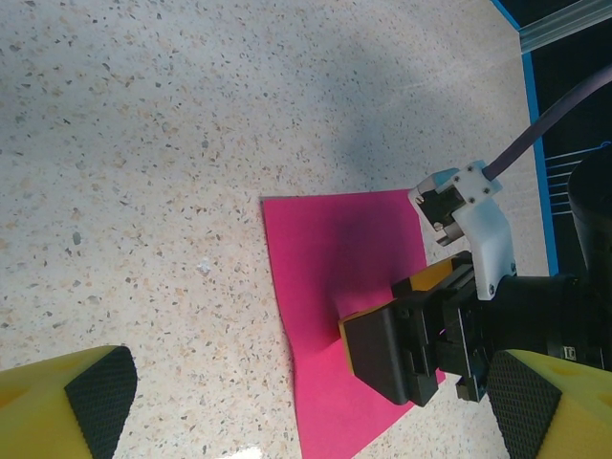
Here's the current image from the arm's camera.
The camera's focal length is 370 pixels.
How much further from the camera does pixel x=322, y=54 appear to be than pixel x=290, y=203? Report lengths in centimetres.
4.2 centimetres
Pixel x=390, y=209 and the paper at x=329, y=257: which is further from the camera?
pixel x=390, y=209
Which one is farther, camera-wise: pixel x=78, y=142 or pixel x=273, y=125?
pixel x=273, y=125
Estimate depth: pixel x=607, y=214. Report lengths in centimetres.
12.7 centimetres
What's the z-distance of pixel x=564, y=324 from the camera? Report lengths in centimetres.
18.2 centimetres
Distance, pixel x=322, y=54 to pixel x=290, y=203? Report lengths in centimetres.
13.2 centimetres
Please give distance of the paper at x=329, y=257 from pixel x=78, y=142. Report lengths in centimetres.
17.2 centimetres
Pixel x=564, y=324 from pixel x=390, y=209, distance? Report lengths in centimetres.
17.4 centimetres
